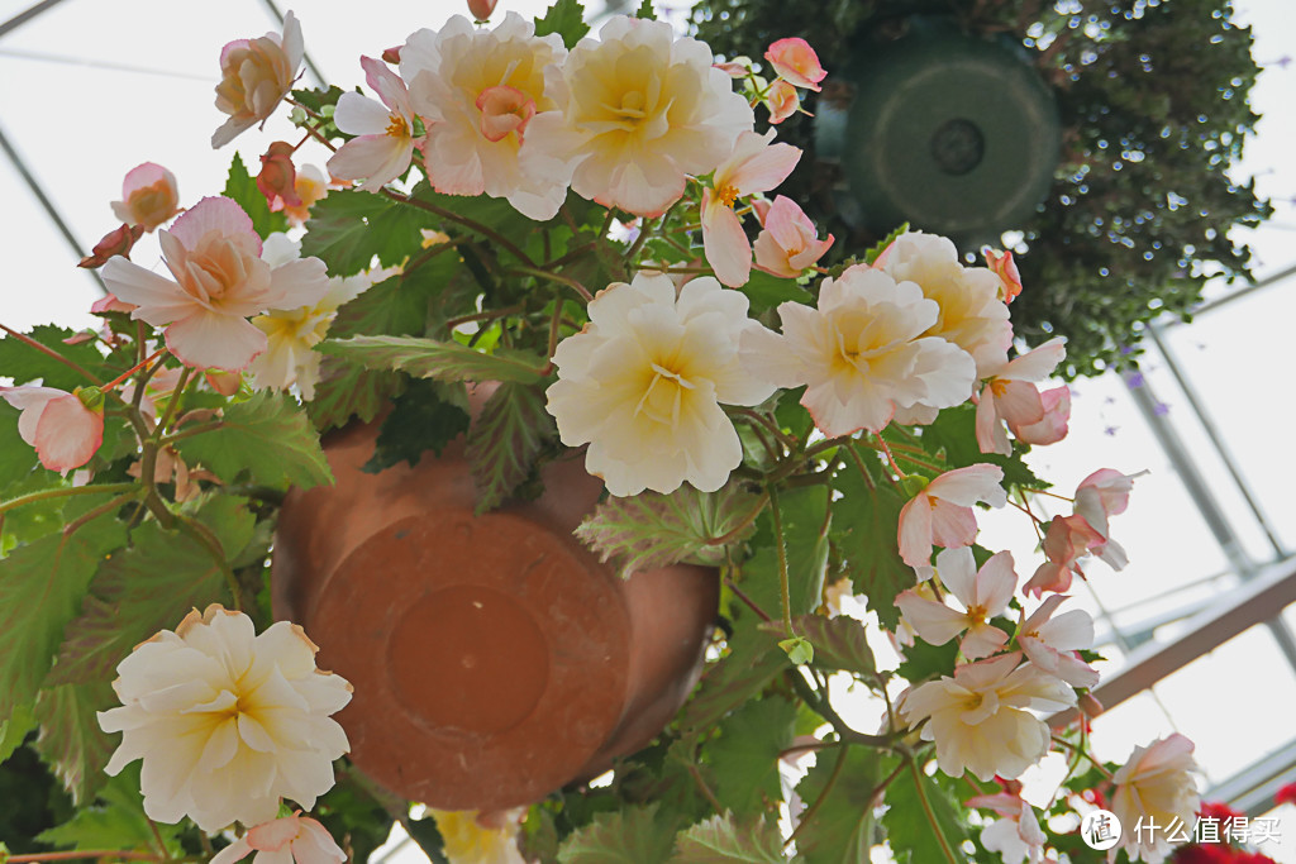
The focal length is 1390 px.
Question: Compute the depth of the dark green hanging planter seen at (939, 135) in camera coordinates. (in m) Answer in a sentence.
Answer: The dark green hanging planter seen at (939, 135) sits about 1.359 m away.

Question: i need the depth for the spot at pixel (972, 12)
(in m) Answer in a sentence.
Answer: It's about 1.341 m away.

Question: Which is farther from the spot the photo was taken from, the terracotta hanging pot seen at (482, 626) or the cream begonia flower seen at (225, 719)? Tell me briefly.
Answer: Probably the terracotta hanging pot.

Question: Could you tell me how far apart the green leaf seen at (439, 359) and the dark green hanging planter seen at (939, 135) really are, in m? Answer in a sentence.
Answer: That's roughly 0.837 m.

